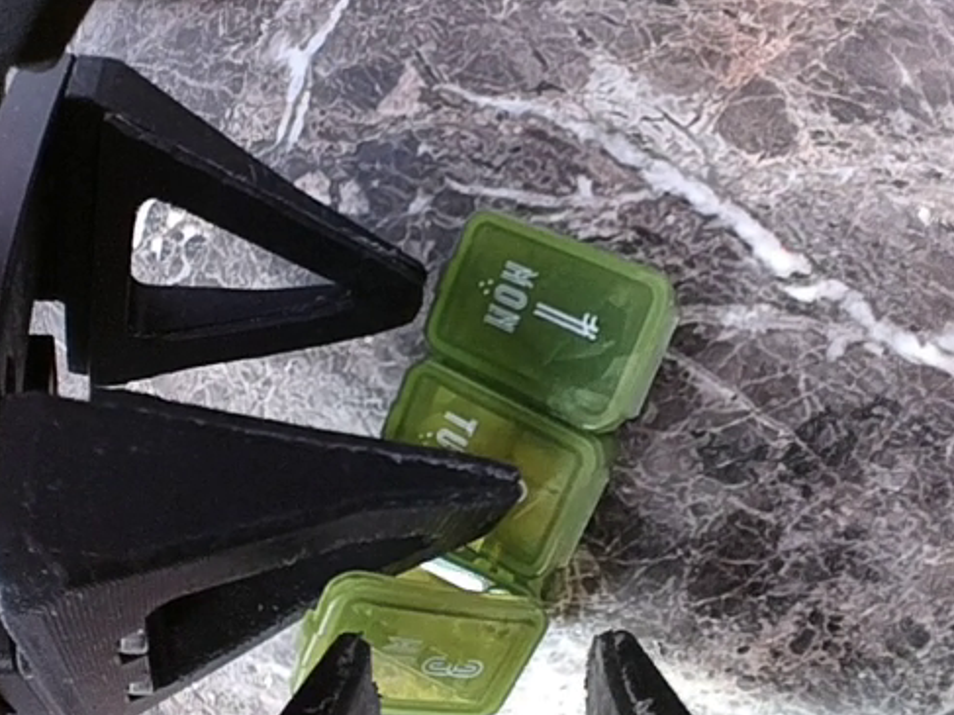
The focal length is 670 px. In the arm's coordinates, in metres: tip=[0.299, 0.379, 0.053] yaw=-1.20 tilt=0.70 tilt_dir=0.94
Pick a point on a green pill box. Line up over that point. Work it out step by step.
Green pill box: pixel (559, 322)
Going straight down, the gripper lands at: (519, 634)
Error right in the picture ~ 0.008 m
Error up in the picture ~ 0.053 m
Picture right, in the arm's axes = (cos(yaw), sin(yaw)) = (cos(-1.20), sin(-1.20)) = (0.362, -0.932)
Picture up, in the arm's axes = (-sin(yaw), cos(yaw)) = (0.932, 0.362)
Move = error right * picture right + error up * picture up = 0.008 * (0.362, -0.932) + 0.053 * (0.932, 0.362) = (0.052, 0.012) m
New position = tip + move = (0.299, 0.379) + (0.052, 0.012) = (0.351, 0.391) m
Distance to move = sqrt(0.052**2 + 0.012**2) = 0.053 m
Lined up already (within 0.02 m)? 0.053 >= 0.02, so no
